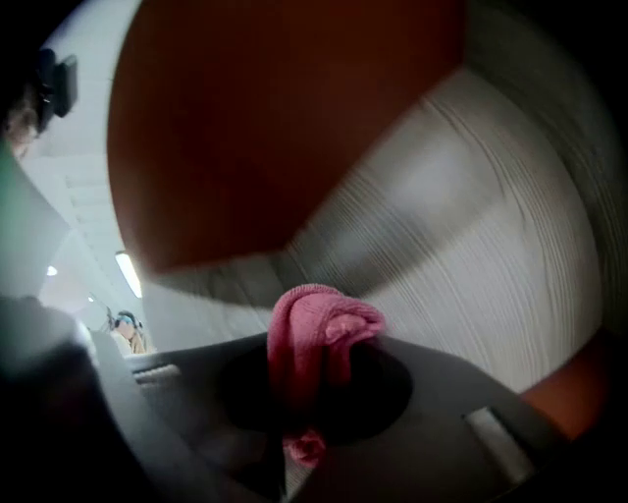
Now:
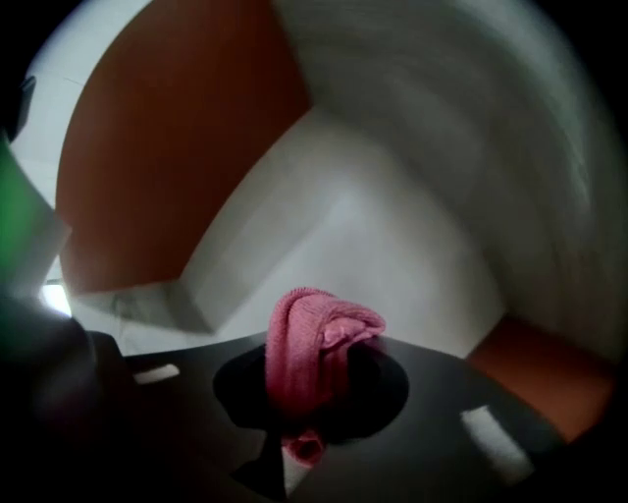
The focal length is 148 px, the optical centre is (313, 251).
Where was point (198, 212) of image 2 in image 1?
[335, 163]
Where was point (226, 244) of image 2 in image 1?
[363, 207]
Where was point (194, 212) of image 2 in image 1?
[331, 163]
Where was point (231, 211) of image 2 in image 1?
[371, 167]
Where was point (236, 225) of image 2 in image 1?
[381, 185]
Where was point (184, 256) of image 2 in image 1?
[298, 221]
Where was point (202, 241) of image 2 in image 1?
[323, 202]
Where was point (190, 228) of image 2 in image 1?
[319, 184]
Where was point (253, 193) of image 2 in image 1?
[405, 147]
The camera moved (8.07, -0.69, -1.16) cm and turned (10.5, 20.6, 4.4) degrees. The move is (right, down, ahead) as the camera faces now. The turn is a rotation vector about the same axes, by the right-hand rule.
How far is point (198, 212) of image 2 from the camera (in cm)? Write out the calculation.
In image 1: (335, 163)
Lens distortion: too large to triangulate
Estimated depth ≈ 11.4 cm
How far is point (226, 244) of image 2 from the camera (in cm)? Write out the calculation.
In image 1: (363, 207)
Lens distortion: too large to triangulate
Estimated depth ≈ 13.4 cm
